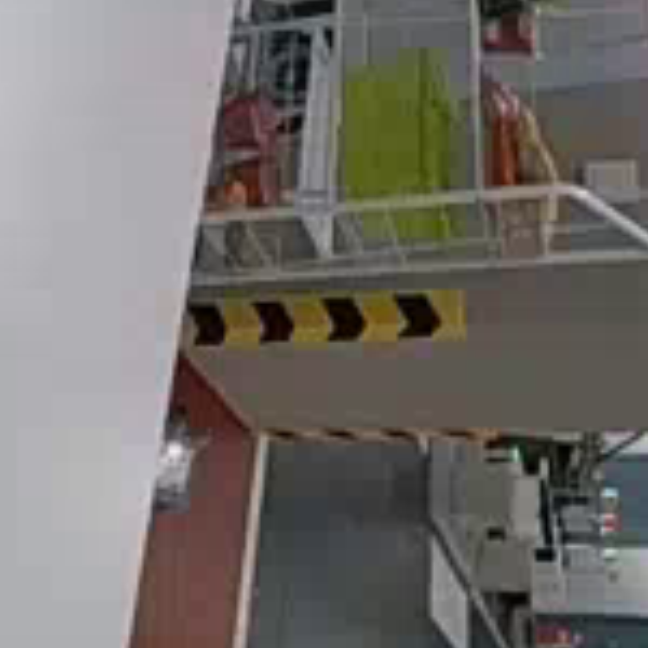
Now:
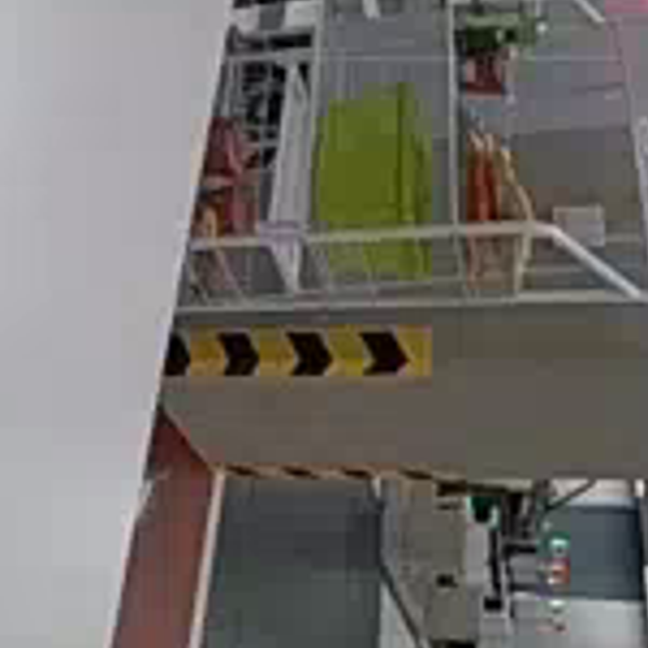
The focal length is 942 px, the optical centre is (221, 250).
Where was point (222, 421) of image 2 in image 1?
[261, 386]
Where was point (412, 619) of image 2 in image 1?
[462, 572]
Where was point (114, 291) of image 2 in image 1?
[120, 289]
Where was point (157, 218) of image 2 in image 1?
[162, 214]
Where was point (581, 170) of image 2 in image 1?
[614, 124]
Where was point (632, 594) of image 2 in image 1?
out of view
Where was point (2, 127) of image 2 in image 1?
[1, 148]
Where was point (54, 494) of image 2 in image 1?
[67, 484]
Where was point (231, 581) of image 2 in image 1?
[278, 540]
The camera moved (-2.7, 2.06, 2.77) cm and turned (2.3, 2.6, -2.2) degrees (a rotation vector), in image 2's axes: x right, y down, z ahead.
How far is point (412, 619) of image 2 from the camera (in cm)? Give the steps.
Same point in image 1: (462, 572)
Lens distortion: small
With the camera's turn undone = (462, 572) rotated by (-2.3, -2.6, 2.2) degrees = (407, 620)
Disparity in x = 407 - 412 = -5 px, too small to triangulate
Depth by eye ≈ 771.1 cm
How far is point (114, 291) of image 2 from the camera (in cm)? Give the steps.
Same point in image 1: (120, 289)
Lens distortion: small
With the camera's turn undone = (120, 289) rotated by (-2.3, -2.6, 2.2) degrees = (74, 323)
Disparity in x = 74 - 114 = -40 px
Pixels from centre = 74 - 221 = -147 px
Depth = (focal length × move right - pixels from centre × move ahead) / disparity = (942 × (-2.7) - (-147) × 2.77) / (-40) = (-2543.4 - (-407.19)) / (-40) = -2136.21 / (-40) = 53.4 cm
